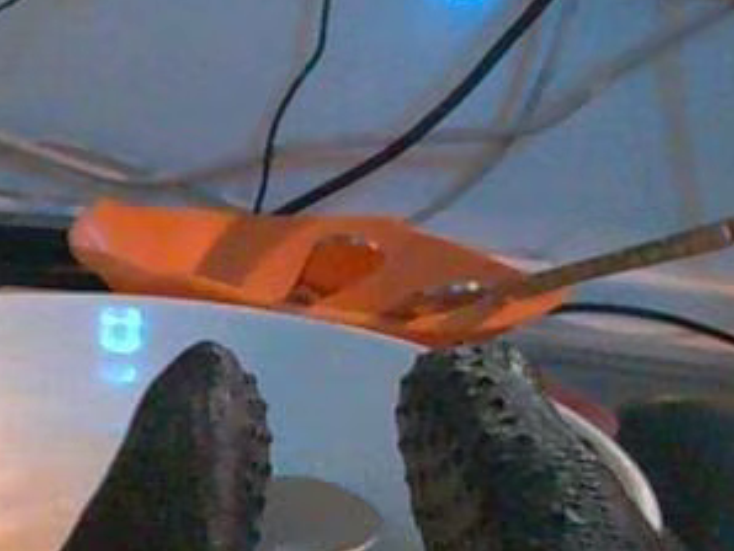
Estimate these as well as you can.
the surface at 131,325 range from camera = 0.234 m
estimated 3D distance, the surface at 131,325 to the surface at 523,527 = 0.180 m
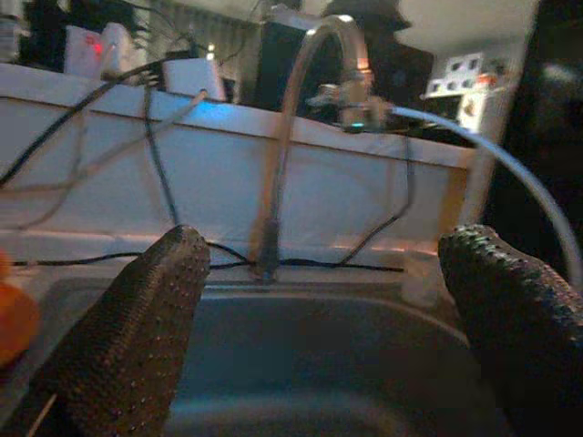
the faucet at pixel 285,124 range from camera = 0.483 m
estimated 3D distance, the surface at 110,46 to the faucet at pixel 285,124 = 0.231 m
